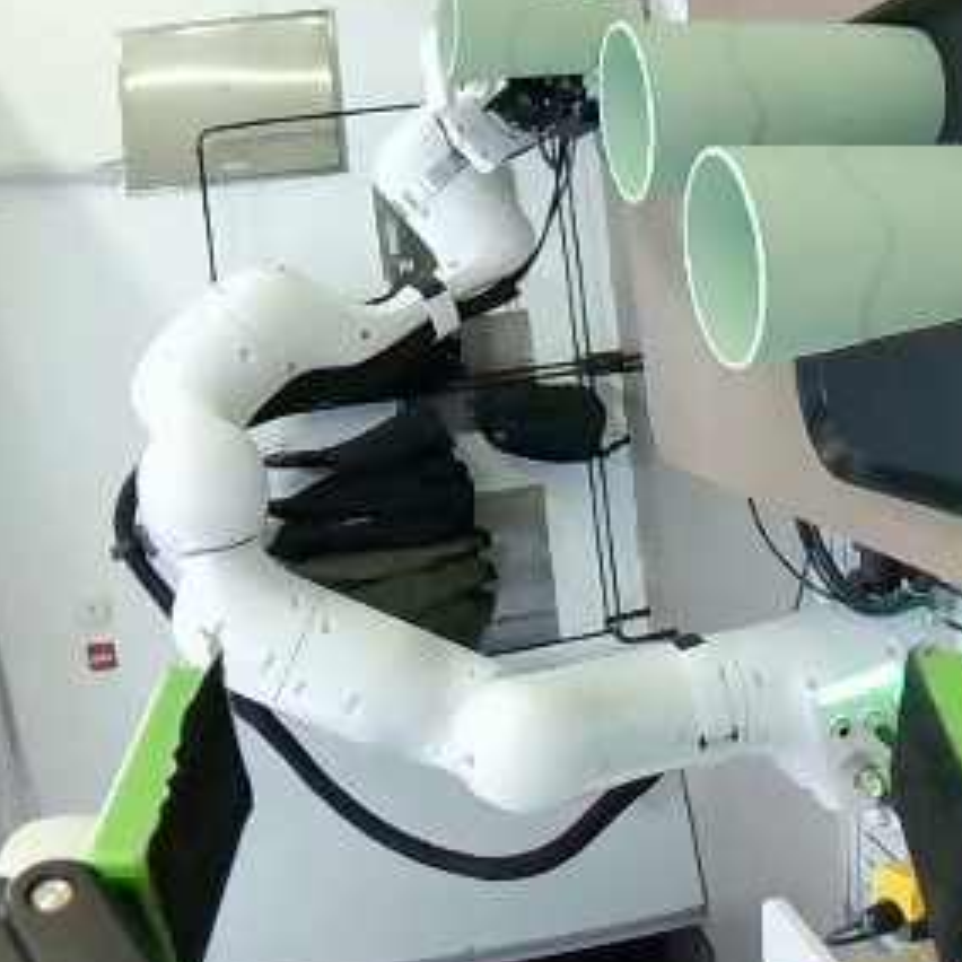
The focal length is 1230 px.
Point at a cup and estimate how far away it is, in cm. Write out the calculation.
Pixel: (824, 248)
Opposite edges: (892, 147), (892, 333)
Size in pixels = 333 − 147 = 186 px
Actual size ≈ 7.2 cm
Distance = focal length × actual size / size in pixels = 1230 × 7.2 / 186 = 47.6 cm
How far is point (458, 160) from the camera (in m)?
1.114
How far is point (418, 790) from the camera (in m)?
4.225
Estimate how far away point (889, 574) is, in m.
0.977
